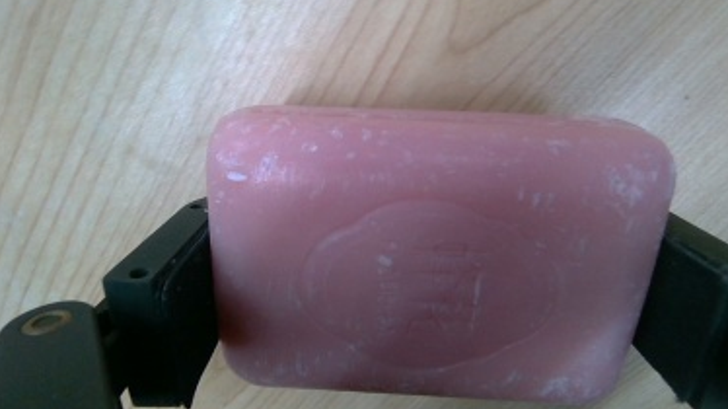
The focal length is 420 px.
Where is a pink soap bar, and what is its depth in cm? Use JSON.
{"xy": [436, 238], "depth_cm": 6.8}
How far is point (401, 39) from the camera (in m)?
0.091
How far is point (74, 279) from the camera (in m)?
0.118
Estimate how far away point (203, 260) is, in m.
0.077
